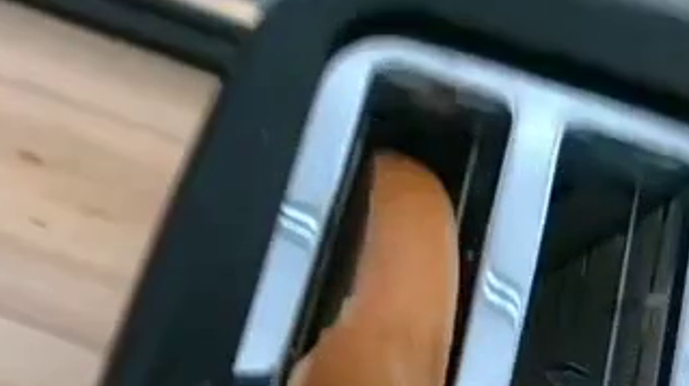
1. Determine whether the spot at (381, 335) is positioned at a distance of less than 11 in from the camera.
Yes
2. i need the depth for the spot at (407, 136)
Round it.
Around 6 in.
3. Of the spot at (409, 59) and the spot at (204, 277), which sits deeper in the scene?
the spot at (409, 59)
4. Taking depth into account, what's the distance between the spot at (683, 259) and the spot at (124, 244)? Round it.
It comes to 9 in.
